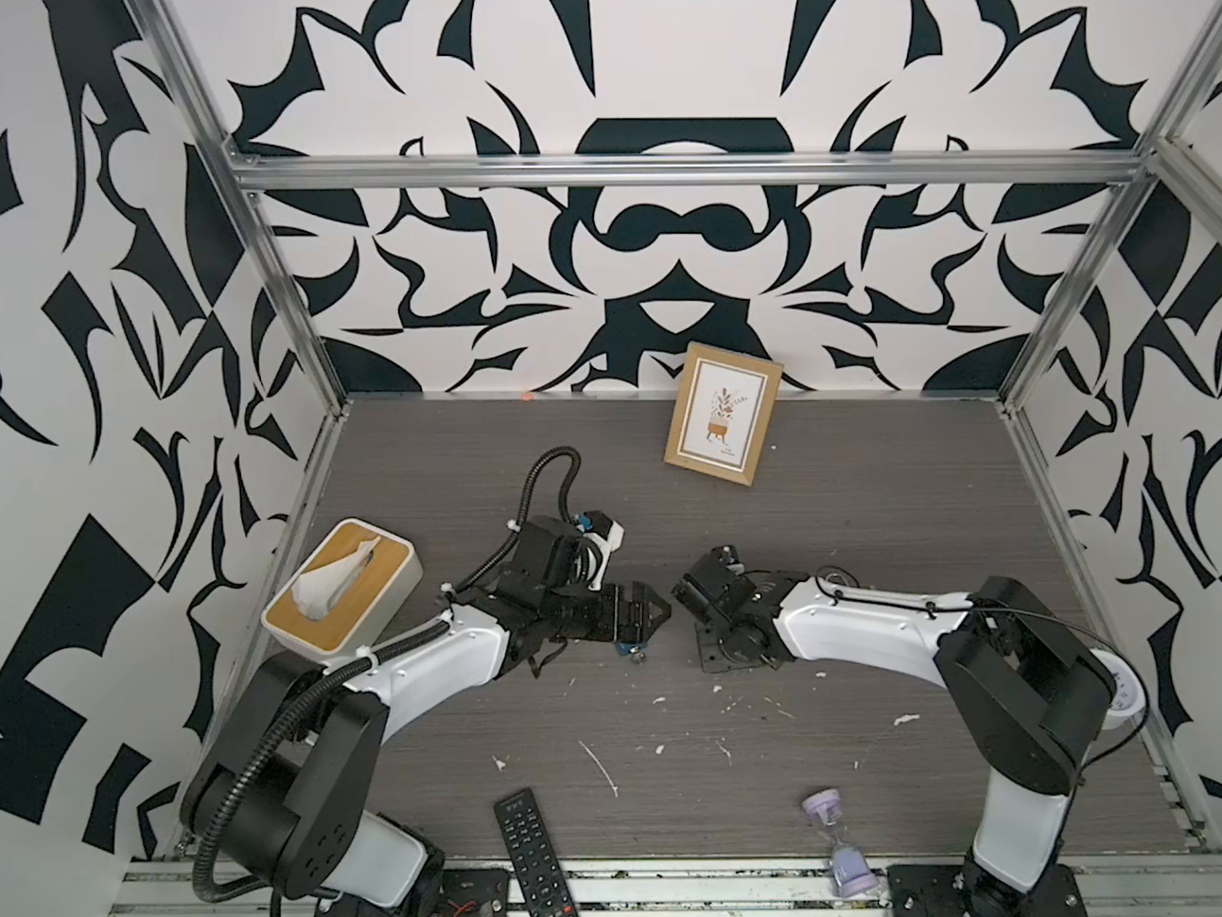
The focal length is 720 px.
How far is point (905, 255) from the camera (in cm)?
108.5
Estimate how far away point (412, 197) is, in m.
1.00
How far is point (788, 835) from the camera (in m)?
0.81
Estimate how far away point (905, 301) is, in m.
1.16
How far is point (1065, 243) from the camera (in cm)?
106.8
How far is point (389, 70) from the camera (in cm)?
86.8
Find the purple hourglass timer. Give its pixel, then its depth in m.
(853, 872), 0.751 m
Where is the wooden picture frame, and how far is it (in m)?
(722, 410), 1.097 m
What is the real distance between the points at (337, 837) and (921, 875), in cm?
61.6
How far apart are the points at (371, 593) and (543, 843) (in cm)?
37.7
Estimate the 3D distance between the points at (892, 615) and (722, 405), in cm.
56.8
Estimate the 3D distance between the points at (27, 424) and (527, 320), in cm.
67.2
